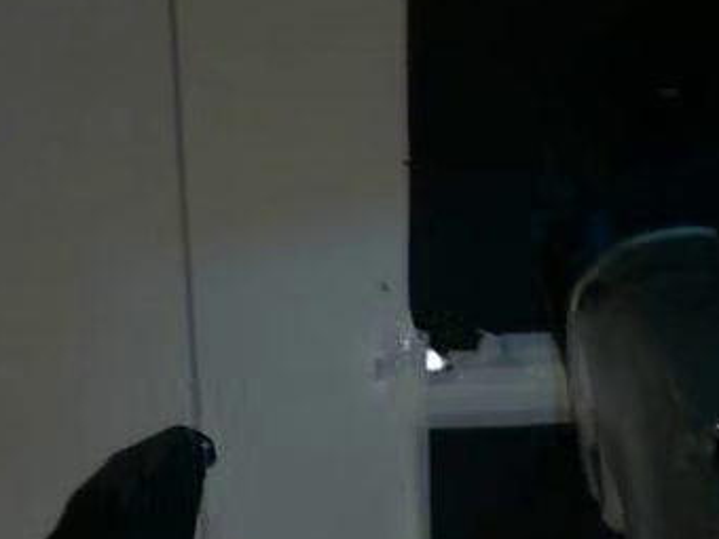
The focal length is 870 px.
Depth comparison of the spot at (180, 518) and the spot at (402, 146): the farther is the spot at (402, 146).
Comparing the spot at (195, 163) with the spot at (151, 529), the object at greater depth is the spot at (195, 163).
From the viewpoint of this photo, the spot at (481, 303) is 51 centimeters away.
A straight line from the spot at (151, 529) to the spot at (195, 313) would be 46 centimeters long.
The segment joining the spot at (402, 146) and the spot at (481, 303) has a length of 10 centimeters.
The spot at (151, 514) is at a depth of 9 centimeters.
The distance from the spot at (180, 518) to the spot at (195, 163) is 45 centimeters.
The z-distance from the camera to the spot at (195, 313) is 54 centimeters.
